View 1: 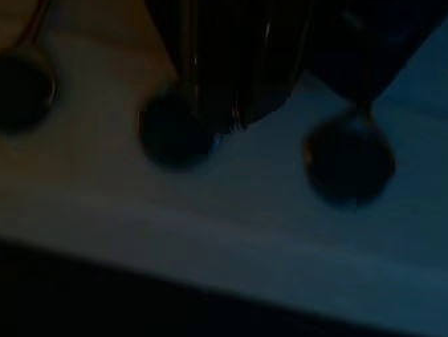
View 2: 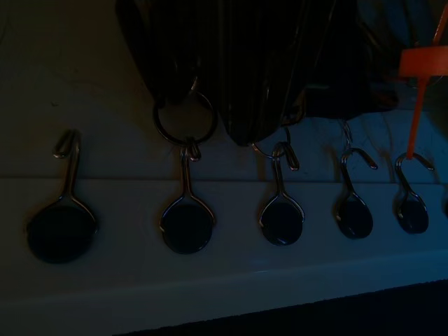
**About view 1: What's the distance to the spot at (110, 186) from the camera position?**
Approximately 5.1 inches

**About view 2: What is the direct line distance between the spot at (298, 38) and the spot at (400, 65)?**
Approximately 4.9 inches

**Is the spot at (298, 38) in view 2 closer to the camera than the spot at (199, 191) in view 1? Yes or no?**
Yes

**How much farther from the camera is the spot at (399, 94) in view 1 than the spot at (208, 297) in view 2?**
1.0 inches

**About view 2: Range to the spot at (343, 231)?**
Approximately 5.4 inches

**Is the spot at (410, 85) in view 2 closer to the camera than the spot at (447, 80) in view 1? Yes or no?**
No

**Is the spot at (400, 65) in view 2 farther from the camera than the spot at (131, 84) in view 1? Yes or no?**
Yes

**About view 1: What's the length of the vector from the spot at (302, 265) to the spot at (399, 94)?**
Approximately 1.9 inches

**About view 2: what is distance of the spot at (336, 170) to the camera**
Approximately 5.8 inches

